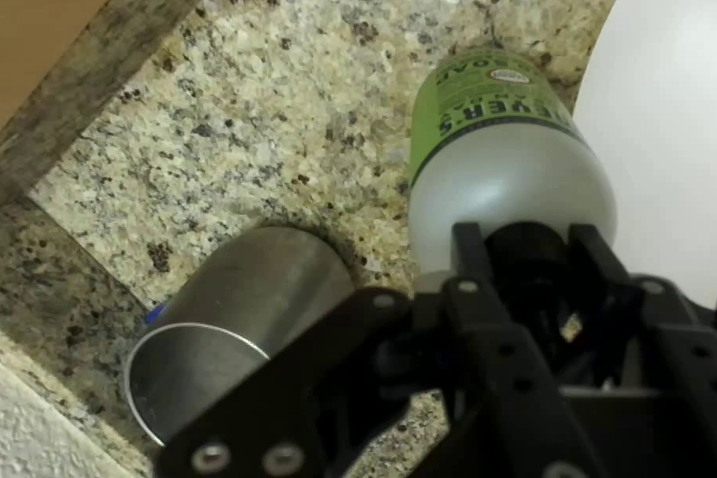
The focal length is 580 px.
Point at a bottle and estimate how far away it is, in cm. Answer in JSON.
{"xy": [502, 162], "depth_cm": 16.8}
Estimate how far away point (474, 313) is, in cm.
11.5
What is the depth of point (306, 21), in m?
0.290
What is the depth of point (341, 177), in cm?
31.8
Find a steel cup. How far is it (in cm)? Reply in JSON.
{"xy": [238, 321], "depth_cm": 23.4}
